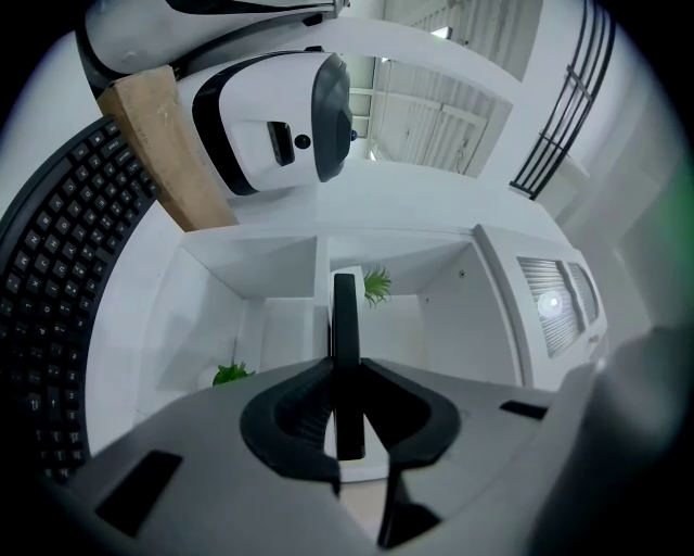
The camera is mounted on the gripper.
The spot at x=357, y=210 has a depth from the camera of 77 cm.
Between the spot at x=301, y=319 and the spot at x=317, y=321, the lens is nearest to the spot at x=317, y=321.
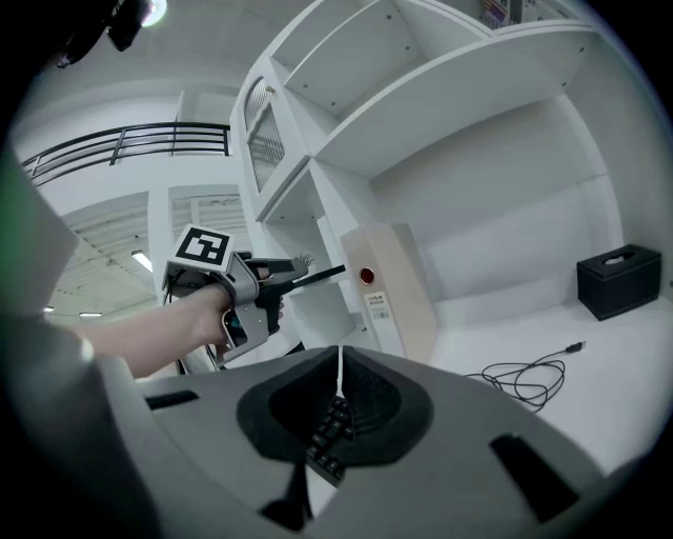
The spot at x=481, y=305 has a depth from the camera of 33 cm.
Between the spot at x=224, y=147 and the spot at x=460, y=320, the lens is nearest to the spot at x=460, y=320.
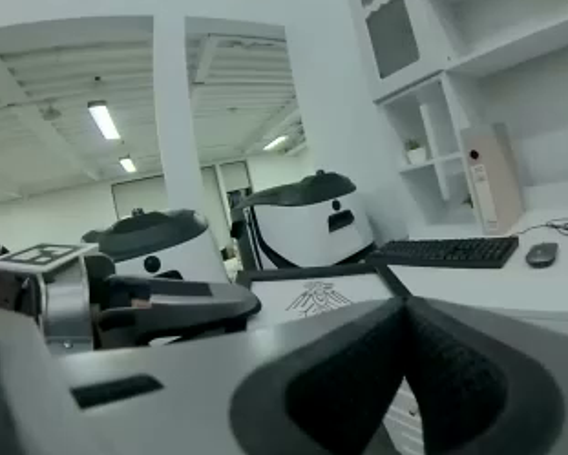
The spot at x=380, y=2 has a depth from the camera of 70 cm.
Between the spot at x=559, y=66 and the spot at x=333, y=2, the lens is nearest to the spot at x=559, y=66.
